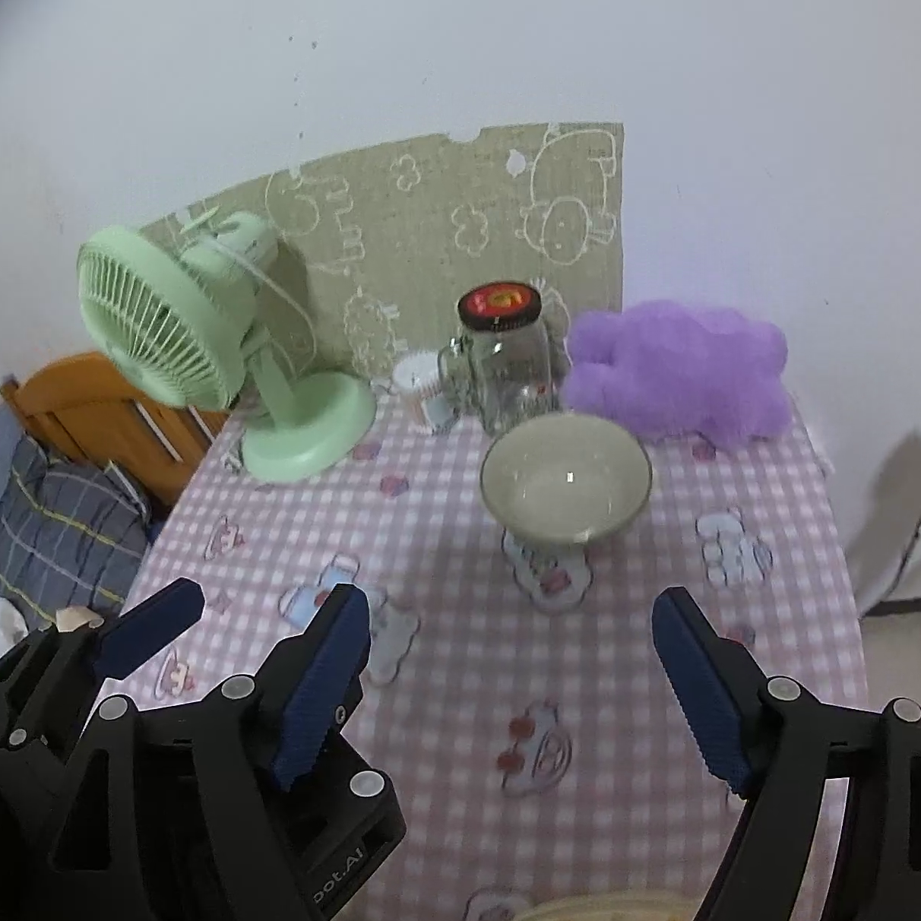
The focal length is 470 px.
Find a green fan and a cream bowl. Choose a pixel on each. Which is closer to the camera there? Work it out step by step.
Green fan: at (177, 326), depth ≈ 27.1 cm
Cream bowl: at (565, 480), depth ≈ 39.0 cm
Comparison: 27.1 < 39.0
Answer: green fan
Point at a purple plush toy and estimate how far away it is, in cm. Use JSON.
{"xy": [658, 367], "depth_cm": 40.1}
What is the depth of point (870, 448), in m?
0.521
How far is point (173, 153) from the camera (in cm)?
33.8
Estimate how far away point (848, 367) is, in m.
0.440
